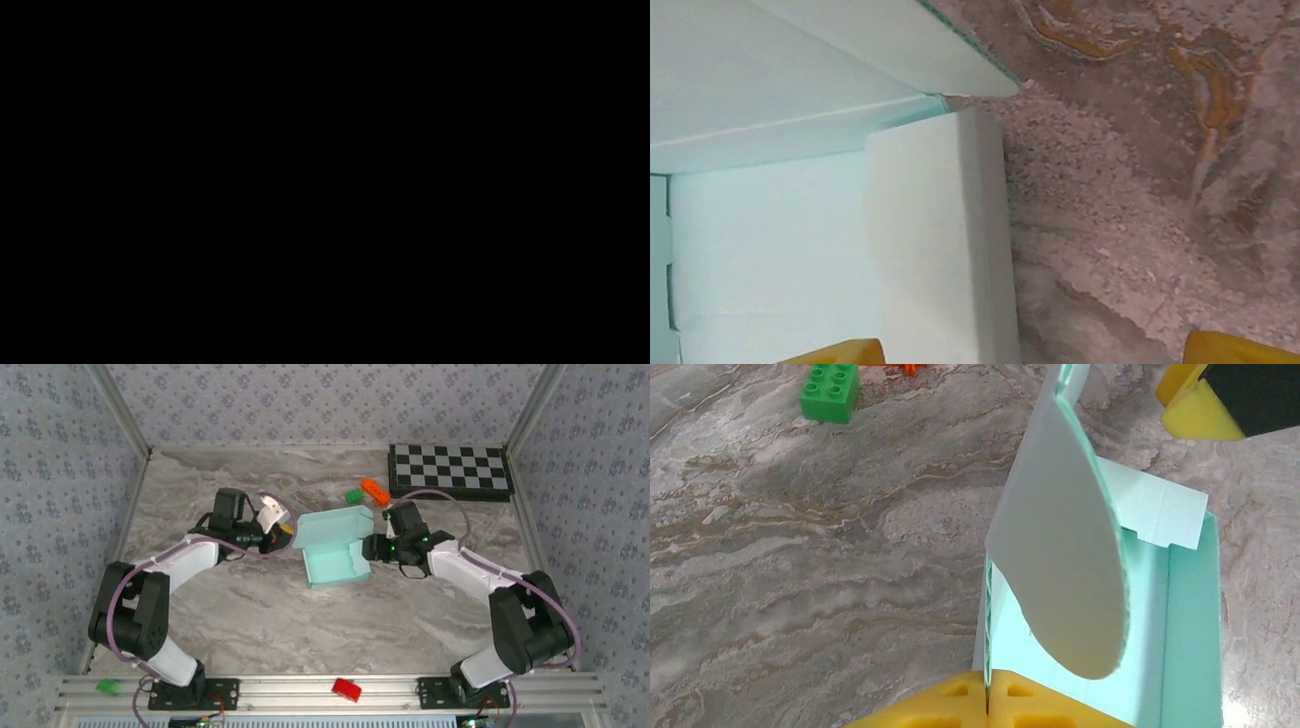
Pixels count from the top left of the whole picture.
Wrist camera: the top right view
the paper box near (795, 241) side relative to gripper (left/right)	Left.
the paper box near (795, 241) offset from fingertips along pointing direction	9.5 centimetres.
